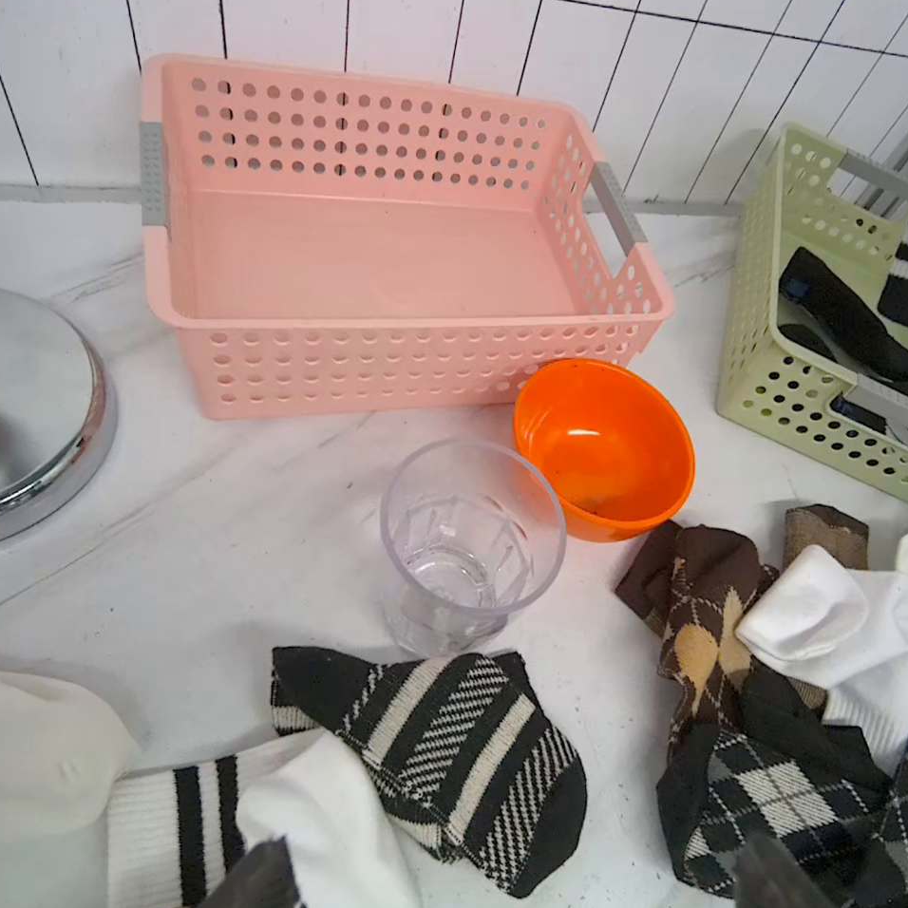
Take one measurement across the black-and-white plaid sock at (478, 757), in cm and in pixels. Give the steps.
True size ≈ 12.9 cm
Edge pixels: (351, 655), (578, 838)
Size in pixels = sqrt((578 - 351)^2 + (838 - 655)^2) = 292 px
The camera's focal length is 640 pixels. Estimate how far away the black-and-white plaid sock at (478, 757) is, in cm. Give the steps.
Depth = focal length * true size / size in pixels = 640 * 12.9 / 292 = 28.3 cm
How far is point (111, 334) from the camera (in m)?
0.372
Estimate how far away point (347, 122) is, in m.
0.447
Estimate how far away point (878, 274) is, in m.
0.630
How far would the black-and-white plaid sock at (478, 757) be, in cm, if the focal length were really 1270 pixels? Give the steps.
Depth = focal length * true size / size in pixels = 1270 * 12.9 / 292 = 56.1 cm
